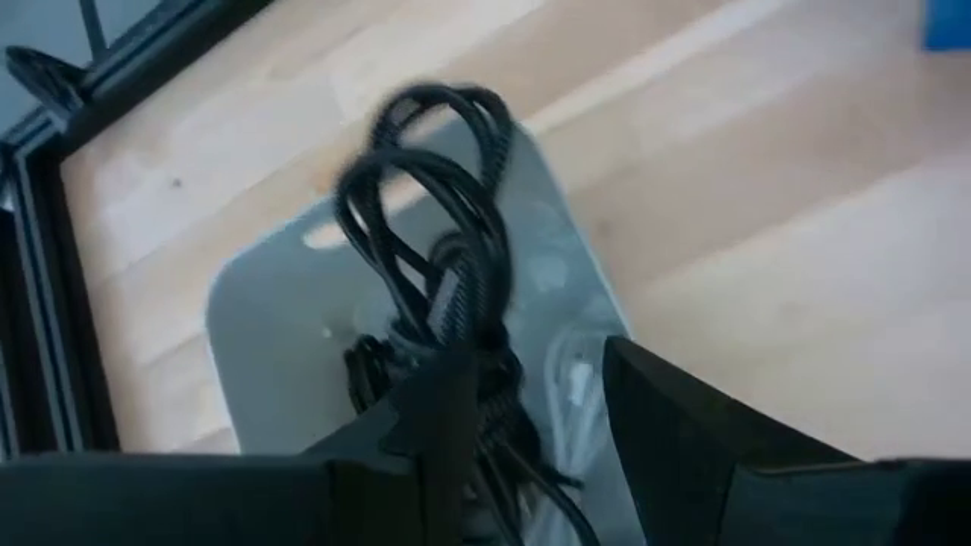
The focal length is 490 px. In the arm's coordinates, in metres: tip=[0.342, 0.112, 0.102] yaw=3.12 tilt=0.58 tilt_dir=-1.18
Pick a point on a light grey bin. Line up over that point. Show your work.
Light grey bin: at (258, 305)
Going straight down, the gripper lands at: (578, 364)
Offset right in the image ≈ -0.121 m
Offset up in the image ≈ 0.023 m
Image right, in the arm's axes = (cos(yaw), sin(yaw)) = (cos(3.12), sin(3.12)) = (-1.000, 0.022)
Image up, in the arm's axes = (-sin(yaw), cos(yaw)) = (-0.022, -1.000)
Move = offset right · image right + offset up · image up = -0.121 · (-1.000, 0.022) + 0.023 · (-0.022, -1.000) = (0.120, -0.026) m
New position = tip + move = (0.342, 0.112) + (0.120, -0.026) = (0.462, 0.086) m
Length of the move = √(0.120² + (-0.026)²) = 0.123 m
Lined up to begin with (within 0.02 m)? 0.123 ≥ 0.02, so no
